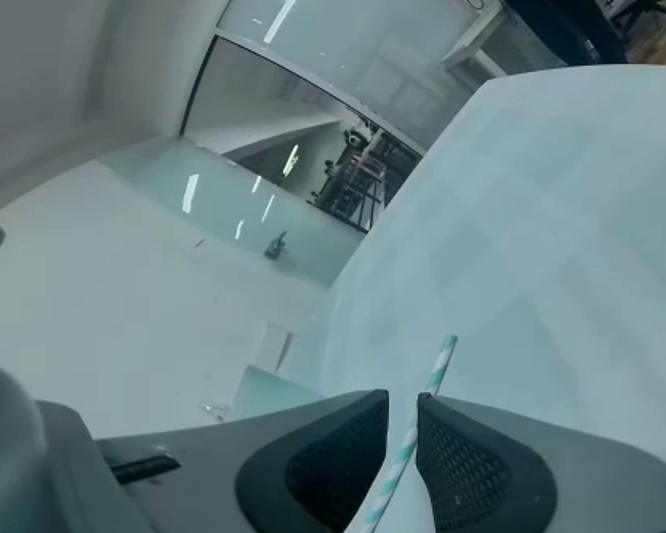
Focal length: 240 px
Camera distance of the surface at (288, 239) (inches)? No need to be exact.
Approx. 66 in.
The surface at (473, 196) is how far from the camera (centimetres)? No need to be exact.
Approx. 17 cm.
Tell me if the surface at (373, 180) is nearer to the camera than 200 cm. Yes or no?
No.
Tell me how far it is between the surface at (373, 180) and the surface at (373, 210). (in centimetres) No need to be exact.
Approx. 118 cm.
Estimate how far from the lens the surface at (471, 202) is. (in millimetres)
Approx. 173 mm.
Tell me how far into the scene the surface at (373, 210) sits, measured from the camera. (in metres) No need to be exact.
Approx. 3.49 m.
